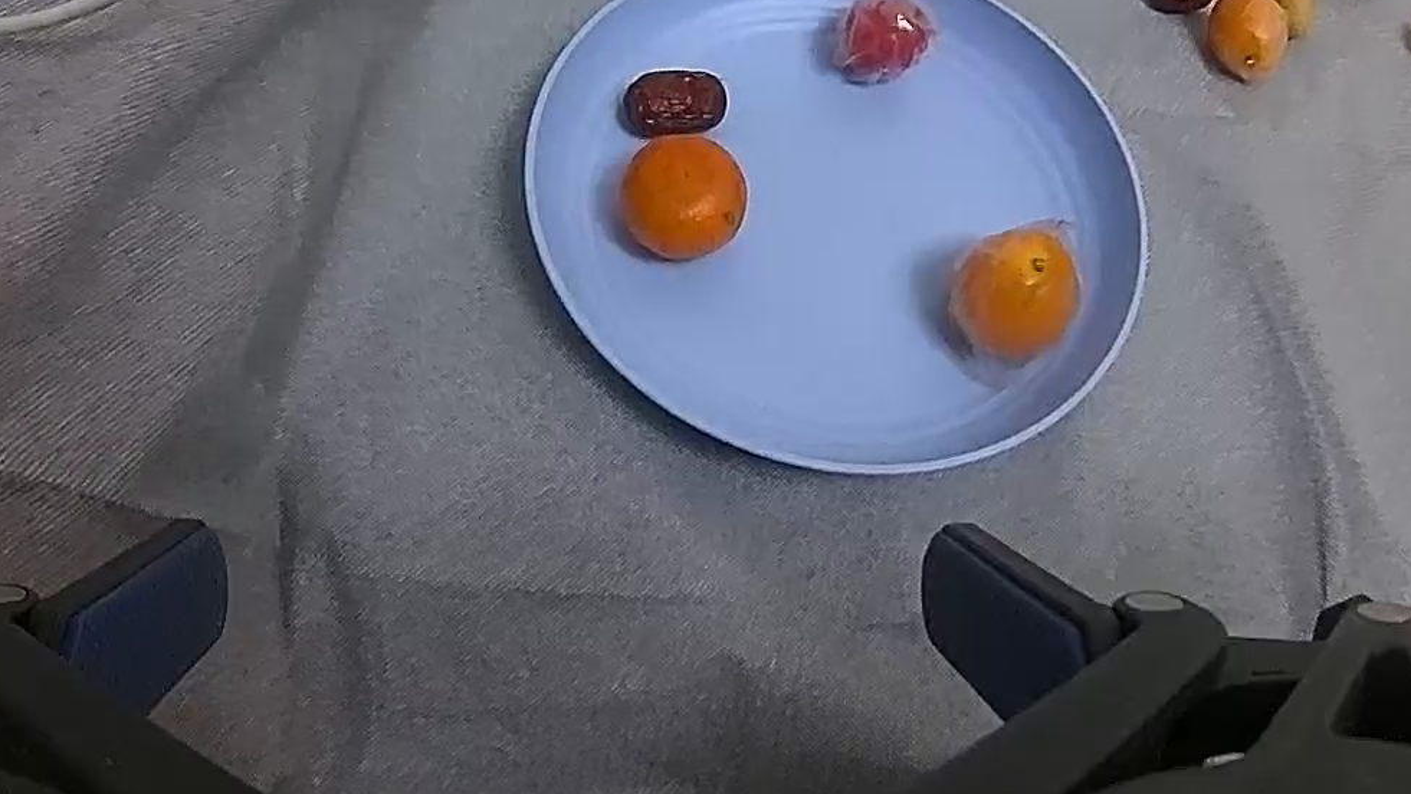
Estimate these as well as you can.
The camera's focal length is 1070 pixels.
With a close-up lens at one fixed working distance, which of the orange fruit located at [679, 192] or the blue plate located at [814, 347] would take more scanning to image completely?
The blue plate
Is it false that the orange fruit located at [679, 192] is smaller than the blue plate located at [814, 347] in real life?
No
